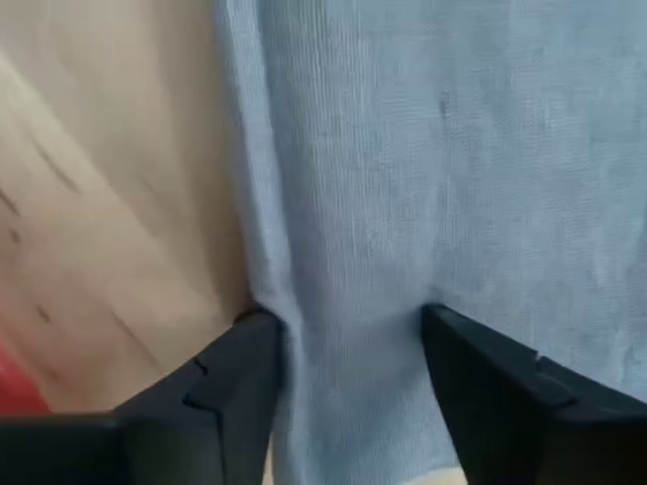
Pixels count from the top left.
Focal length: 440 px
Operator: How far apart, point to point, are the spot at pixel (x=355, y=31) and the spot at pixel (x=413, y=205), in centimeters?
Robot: roughly 3.9cm
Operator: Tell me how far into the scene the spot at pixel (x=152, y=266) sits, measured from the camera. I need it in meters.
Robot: roughly 0.091m
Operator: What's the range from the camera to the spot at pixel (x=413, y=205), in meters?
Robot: roughly 0.100m
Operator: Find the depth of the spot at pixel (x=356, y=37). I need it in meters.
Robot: roughly 0.088m
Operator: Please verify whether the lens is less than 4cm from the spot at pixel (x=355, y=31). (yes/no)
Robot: no
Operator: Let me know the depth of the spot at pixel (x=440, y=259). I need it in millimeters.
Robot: roughly 106mm
